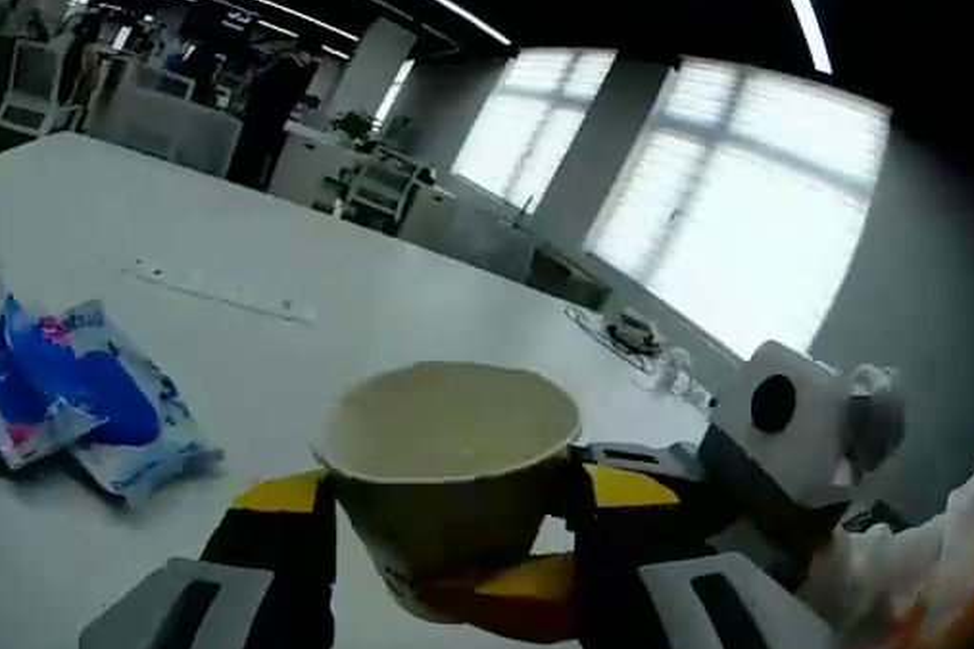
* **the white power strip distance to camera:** 49 cm
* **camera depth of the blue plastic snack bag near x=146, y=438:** 23 cm
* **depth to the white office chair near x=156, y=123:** 83 cm
